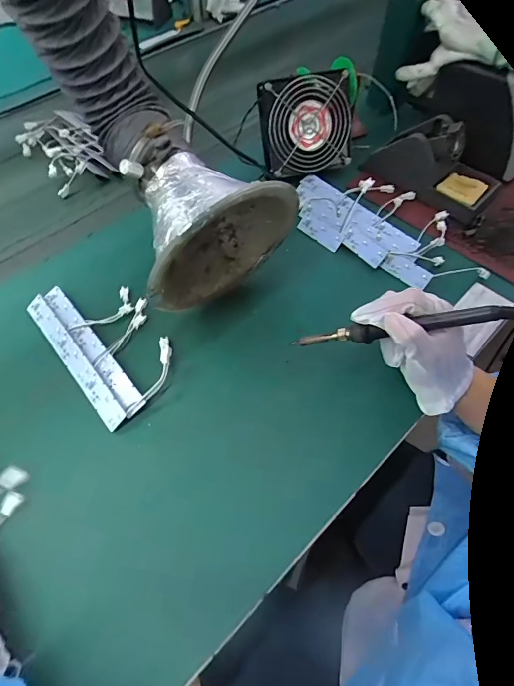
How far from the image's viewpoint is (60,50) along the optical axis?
1.094 feet

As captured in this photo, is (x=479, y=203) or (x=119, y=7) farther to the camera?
(x=119, y=7)

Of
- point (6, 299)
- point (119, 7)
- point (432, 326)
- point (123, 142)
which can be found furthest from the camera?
point (119, 7)

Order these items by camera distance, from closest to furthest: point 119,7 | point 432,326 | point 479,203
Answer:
point 432,326 < point 479,203 < point 119,7

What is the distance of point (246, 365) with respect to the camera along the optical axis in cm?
43.6

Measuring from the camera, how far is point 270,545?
41.3 cm

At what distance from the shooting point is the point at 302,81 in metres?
0.511

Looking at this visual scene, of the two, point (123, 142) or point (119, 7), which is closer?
point (123, 142)

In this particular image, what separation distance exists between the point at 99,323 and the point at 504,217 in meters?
0.549

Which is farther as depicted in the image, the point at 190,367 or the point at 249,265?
the point at 249,265

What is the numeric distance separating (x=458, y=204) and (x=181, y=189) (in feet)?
1.272

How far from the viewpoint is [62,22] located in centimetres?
31.4

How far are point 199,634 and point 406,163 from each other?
602 millimetres

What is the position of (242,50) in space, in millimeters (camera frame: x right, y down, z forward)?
(-34, -677, 913)

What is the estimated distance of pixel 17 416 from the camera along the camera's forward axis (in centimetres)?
40.4

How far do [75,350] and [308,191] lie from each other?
37.1cm

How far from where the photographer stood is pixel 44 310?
1.487 ft

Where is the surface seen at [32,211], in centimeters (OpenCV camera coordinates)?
(-31.9, -18.7, 56.1)

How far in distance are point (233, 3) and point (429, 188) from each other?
2.425 ft

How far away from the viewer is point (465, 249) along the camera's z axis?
0.517m

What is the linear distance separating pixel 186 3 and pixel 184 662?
1173 mm

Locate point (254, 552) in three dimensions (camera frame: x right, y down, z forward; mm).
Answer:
(-2, 216, 409)

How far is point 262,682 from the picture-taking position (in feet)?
1.624
